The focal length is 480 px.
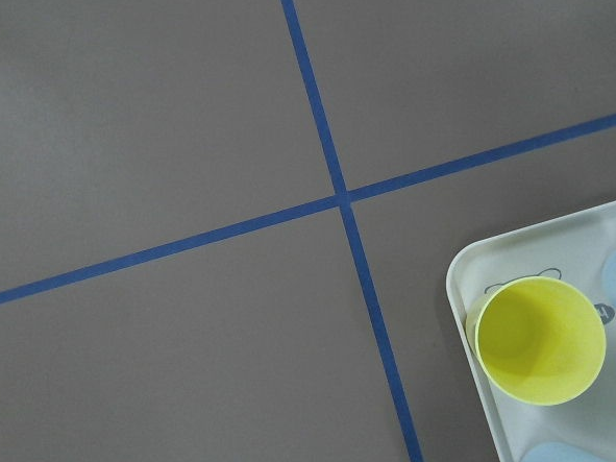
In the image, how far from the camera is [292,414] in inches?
15.20

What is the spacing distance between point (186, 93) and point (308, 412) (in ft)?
0.94

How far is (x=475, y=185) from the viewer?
38.8 centimetres

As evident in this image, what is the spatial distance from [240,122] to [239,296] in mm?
148

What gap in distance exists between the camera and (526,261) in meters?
0.38

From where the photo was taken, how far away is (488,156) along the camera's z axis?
390 millimetres

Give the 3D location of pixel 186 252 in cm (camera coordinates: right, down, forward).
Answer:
(-10.3, 1.8, 41.1)

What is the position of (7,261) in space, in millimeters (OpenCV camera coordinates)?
(-263, 27, 429)

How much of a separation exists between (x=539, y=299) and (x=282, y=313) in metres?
0.20

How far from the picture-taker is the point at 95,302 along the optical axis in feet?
1.36

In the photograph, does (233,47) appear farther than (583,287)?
Yes

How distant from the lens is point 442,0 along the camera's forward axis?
408 millimetres

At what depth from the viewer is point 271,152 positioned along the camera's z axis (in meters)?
0.41

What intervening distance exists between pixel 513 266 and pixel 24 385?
1.368 ft

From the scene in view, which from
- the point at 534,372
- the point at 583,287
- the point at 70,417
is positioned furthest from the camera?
the point at 70,417

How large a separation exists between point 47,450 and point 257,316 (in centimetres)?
21.0

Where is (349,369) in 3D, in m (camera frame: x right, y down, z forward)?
(0.033, 0.110, 0.384)

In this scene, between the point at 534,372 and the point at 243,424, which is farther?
the point at 243,424

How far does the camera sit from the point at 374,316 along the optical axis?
1.268 feet

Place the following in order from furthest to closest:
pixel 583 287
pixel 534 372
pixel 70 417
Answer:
pixel 70 417, pixel 583 287, pixel 534 372

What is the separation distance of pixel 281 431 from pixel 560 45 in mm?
385

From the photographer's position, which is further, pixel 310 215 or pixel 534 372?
pixel 310 215

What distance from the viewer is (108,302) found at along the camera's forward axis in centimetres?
41.5
